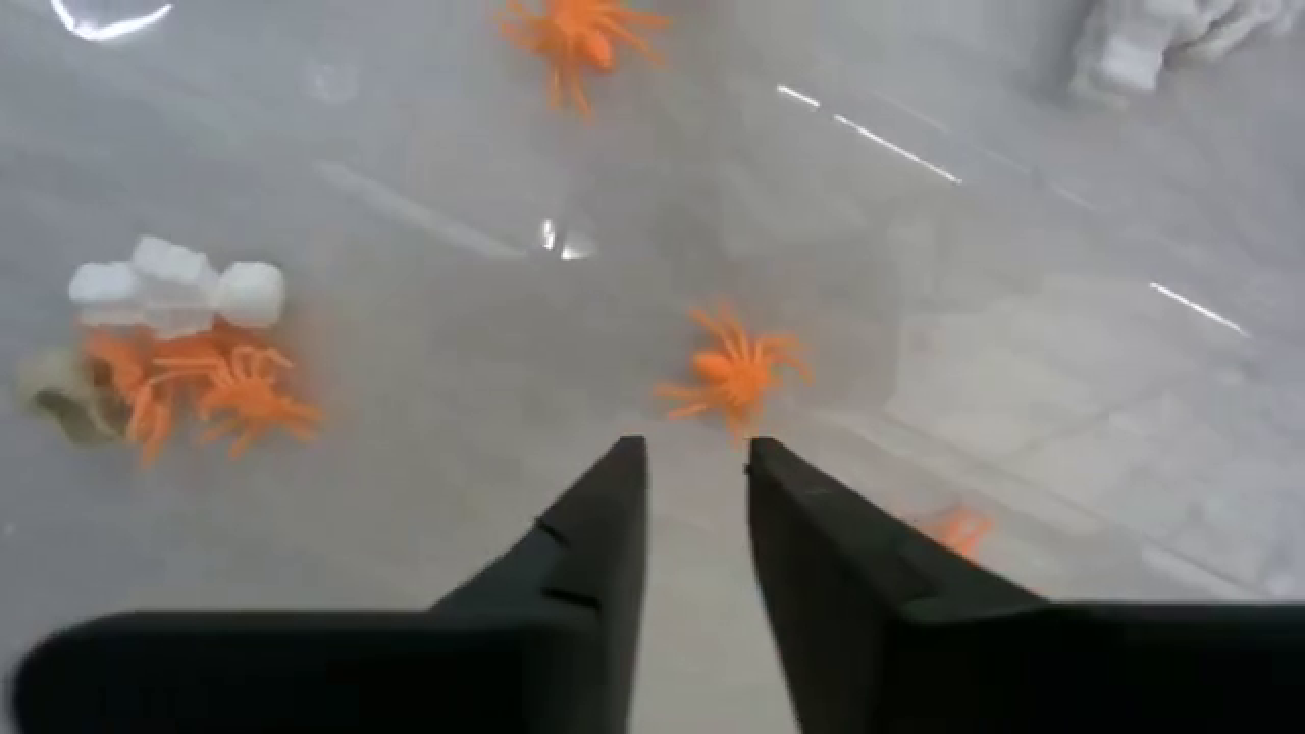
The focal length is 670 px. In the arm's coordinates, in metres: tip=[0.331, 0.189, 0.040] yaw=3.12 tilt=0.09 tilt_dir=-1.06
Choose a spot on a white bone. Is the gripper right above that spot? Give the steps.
White bone: at (174, 290)
Where the gripper would land: (703, 392)
Offset right in the image ≈ -0.105 m
Offset up in the image ≈ 0.026 m
Image right, in the arm's axes = (cos(yaw), sin(yaw)) = (cos(3.12), sin(3.12)) = (-1.000, 0.022)
Image up, in the arm's axes = (-sin(yaw), cos(yaw)) = (-0.022, -1.000)
Move = offset right × image right + offset up × image up = -0.105 × (-1.000, 0.022) + 0.026 × (-0.022, -1.000) = (0.104, -0.028) m
Goal = tip + move = (0.331, 0.189) + (0.104, -0.028) = (0.435, 0.161) m
Length of the move = √(0.104² + (-0.028)²) = 0.108 m
Lined up (within 0.02 m)? 0.108 ≥ 0.02, so no
